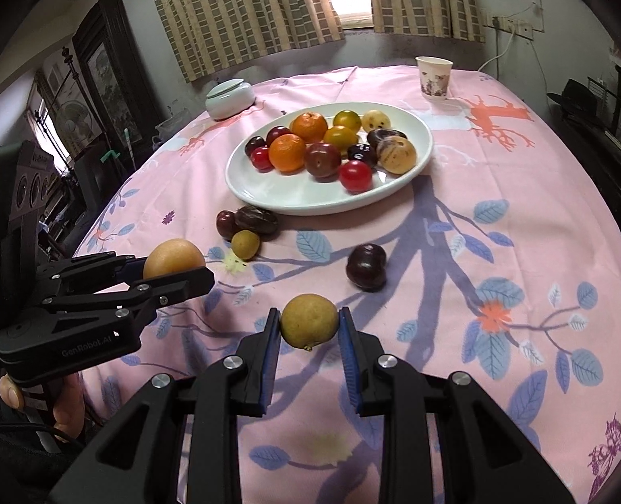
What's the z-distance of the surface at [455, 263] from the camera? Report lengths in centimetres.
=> 17.2 cm.
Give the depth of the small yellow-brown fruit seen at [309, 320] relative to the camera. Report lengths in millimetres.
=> 111 mm.
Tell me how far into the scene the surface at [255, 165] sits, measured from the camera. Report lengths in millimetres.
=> 300 mm.
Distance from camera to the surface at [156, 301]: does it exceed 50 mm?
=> Yes.
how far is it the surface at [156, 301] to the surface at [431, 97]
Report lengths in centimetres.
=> 52.4 cm.
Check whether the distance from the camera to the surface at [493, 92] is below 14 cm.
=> No.
